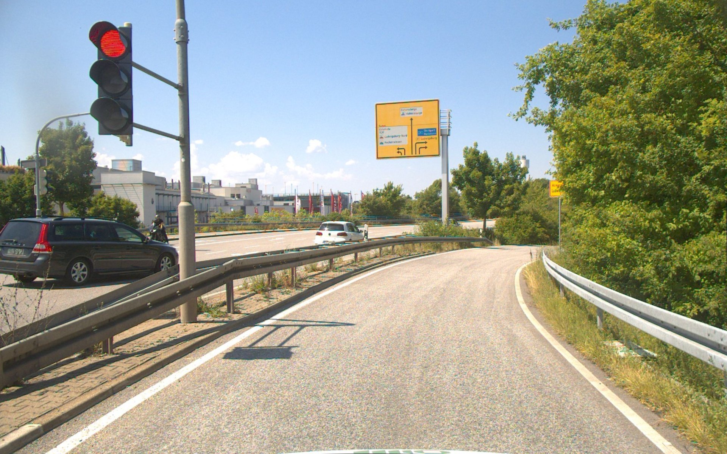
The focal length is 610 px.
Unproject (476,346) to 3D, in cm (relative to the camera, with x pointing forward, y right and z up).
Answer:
(795, 139, -153)

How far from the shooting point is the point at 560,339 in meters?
8.64

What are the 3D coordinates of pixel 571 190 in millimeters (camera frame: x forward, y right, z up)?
(13615, 4503, 687)

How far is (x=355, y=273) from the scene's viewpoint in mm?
17667

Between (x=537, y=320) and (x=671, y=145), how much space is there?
3384mm

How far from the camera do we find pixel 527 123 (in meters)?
15.4

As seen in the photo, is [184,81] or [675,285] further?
[675,285]

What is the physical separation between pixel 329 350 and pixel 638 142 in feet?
20.4

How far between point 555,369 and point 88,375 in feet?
15.8

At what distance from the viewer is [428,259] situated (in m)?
26.2

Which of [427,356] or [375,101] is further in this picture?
[375,101]

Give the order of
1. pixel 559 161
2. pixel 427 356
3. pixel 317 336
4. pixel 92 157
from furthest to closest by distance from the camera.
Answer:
pixel 92 157 > pixel 559 161 > pixel 317 336 > pixel 427 356

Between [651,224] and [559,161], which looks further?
[559,161]

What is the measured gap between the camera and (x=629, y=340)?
8.25 m

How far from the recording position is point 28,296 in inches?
483

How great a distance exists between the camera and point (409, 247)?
30827 millimetres

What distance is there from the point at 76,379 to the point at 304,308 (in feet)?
18.3

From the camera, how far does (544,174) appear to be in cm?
1554

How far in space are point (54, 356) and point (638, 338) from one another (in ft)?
22.0

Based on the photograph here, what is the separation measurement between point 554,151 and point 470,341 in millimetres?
6754

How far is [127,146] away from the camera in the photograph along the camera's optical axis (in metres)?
6.90

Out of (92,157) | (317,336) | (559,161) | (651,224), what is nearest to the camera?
(317,336)

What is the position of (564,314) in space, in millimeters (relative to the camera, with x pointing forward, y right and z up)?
(9430, 3004, -1339)
